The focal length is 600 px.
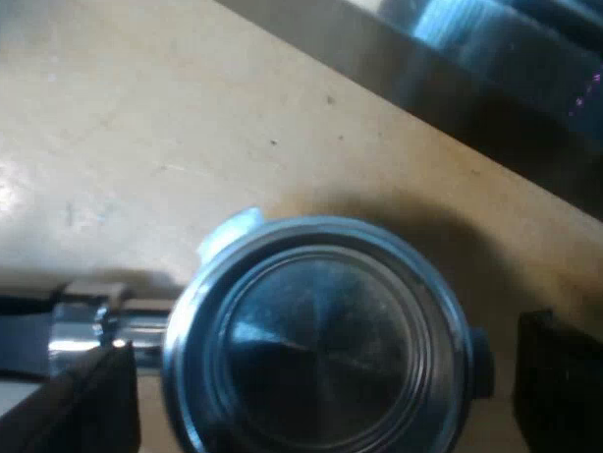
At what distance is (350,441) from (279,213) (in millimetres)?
60

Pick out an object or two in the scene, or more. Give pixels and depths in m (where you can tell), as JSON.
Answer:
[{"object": "espresso machine", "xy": [478, 59]}, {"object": "round metal basket", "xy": [321, 354], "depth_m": 0.124}]

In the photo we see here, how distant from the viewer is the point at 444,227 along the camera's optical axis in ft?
0.497

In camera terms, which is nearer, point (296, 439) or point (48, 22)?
point (296, 439)

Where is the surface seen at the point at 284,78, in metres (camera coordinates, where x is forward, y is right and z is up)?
(0.155, -0.004, 0.038)

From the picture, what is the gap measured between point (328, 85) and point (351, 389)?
76 millimetres

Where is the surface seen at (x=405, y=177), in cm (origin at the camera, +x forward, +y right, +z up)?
(15.2, 2.6, 1.2)

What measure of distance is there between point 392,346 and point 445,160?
0.053 metres

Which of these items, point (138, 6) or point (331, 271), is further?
point (138, 6)

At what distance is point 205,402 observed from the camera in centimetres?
11.6

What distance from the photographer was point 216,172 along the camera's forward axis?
0.157 metres

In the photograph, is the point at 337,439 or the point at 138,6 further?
the point at 138,6

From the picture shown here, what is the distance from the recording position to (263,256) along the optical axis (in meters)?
0.120

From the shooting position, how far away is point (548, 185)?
5.73 inches

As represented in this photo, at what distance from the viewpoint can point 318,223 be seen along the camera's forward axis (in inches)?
4.59

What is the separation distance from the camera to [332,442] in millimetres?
121

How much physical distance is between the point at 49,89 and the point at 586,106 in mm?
130

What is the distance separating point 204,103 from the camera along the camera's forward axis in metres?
0.157
